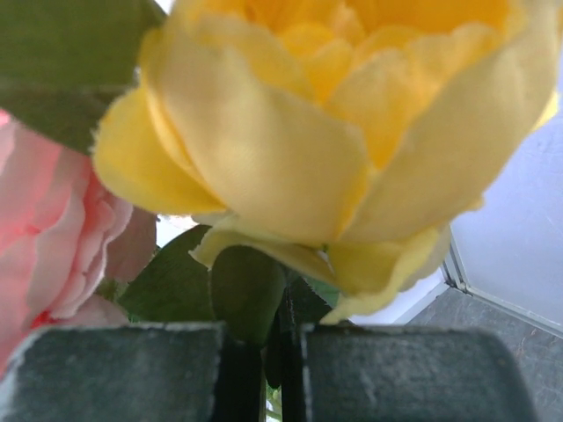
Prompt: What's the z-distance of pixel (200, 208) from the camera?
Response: It's roughly 72 millimeters from the lens.

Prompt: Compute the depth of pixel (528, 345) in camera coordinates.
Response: The camera is 494 millimeters from pixel (528, 345).

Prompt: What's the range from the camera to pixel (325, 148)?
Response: Pixel (325, 148) sits about 60 millimeters away.

